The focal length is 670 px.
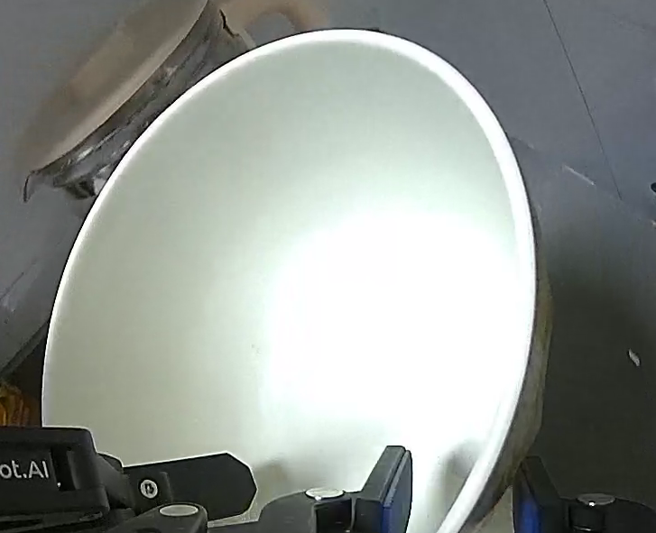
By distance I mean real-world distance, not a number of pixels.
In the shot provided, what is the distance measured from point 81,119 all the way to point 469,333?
25.1cm

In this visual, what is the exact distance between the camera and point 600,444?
0.273m

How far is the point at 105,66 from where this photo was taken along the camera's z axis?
348mm

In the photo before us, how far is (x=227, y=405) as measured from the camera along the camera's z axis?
19.3 cm

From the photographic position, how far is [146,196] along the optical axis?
183mm

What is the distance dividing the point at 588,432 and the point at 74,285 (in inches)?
8.85

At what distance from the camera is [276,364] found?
0.640 feet

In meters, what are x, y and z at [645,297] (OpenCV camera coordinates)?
(0.155, 0.014, 0.303)

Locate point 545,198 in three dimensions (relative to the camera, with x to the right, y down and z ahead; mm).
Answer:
(126, -41, 378)

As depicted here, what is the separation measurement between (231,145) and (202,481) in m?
0.088

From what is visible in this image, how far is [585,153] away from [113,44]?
537 millimetres

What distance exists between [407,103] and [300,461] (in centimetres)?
10.2

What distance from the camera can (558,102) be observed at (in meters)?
0.652

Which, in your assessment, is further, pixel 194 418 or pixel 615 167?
pixel 615 167

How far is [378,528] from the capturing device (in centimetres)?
9.9

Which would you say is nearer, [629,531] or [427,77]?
[629,531]

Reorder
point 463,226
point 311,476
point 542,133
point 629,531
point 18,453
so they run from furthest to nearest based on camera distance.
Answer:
point 542,133, point 311,476, point 463,226, point 18,453, point 629,531

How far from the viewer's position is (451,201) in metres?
0.161

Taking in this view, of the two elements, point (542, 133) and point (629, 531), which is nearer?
point (629, 531)

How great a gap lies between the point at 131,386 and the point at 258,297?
4.5 cm

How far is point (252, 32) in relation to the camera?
418mm

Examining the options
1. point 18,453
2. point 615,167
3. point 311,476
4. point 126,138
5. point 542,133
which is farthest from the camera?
point 615,167

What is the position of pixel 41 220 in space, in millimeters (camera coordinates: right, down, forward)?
(-234, -39, 511)
